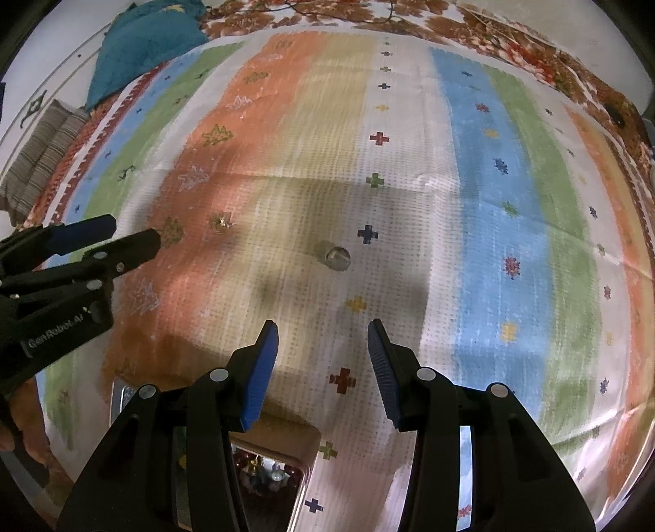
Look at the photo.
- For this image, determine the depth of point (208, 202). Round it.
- 0.22m
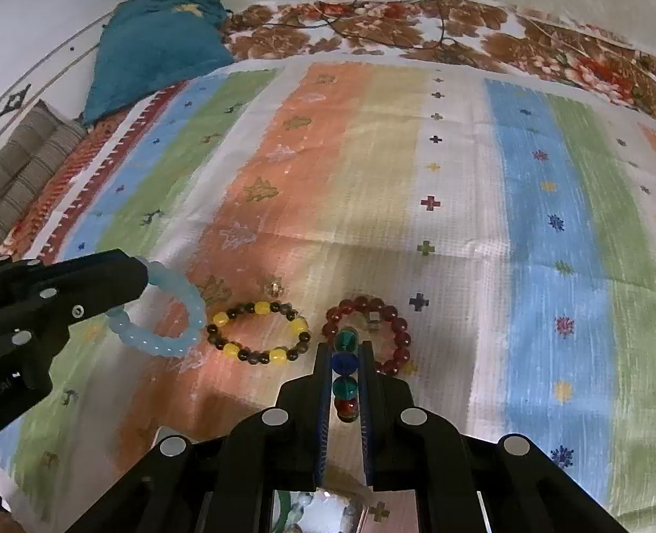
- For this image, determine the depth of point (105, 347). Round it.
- 0.28m
